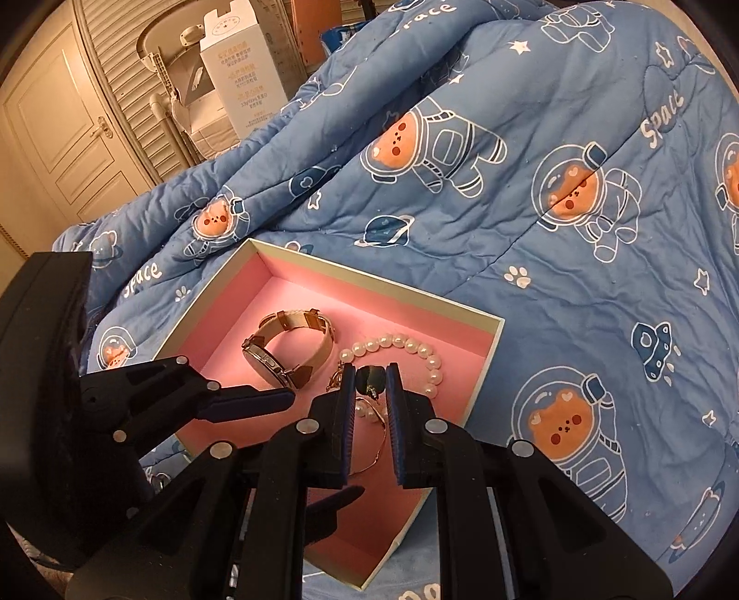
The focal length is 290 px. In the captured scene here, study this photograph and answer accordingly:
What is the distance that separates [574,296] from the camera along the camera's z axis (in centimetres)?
17.6

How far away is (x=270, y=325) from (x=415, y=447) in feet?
0.502

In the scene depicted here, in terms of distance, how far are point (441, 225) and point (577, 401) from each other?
6.67 inches

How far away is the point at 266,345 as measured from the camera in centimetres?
21.0

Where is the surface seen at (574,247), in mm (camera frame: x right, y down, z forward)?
(161, -39, 178)

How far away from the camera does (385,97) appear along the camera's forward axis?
20.6cm

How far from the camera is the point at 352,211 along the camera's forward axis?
9.91 inches

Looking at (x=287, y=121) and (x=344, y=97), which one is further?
(x=287, y=121)

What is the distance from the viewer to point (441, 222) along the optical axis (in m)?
0.222

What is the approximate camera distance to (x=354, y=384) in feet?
0.351

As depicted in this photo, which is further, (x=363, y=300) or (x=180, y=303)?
(x=180, y=303)

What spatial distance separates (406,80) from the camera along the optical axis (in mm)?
198

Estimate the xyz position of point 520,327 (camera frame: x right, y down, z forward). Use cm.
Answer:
(10.5, 2.0, 17.6)

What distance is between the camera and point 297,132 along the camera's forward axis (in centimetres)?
21.8

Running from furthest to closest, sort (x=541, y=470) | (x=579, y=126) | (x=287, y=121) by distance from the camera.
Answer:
(x=287, y=121)
(x=579, y=126)
(x=541, y=470)

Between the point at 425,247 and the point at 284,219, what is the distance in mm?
150

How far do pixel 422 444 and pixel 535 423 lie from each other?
10.9cm
